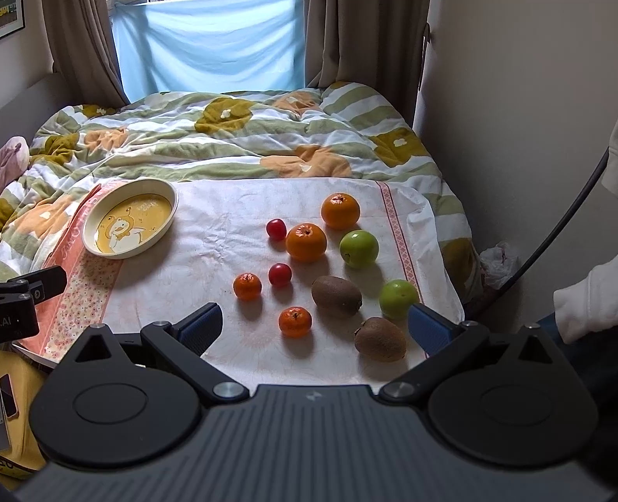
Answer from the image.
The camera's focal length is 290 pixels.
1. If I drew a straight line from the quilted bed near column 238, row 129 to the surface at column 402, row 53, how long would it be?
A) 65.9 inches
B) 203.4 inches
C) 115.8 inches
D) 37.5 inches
D
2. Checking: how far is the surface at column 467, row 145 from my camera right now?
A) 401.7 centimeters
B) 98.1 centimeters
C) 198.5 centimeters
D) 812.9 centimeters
B
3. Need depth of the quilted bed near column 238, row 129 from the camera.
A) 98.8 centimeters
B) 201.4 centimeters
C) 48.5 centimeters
A
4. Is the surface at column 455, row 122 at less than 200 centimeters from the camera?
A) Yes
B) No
A
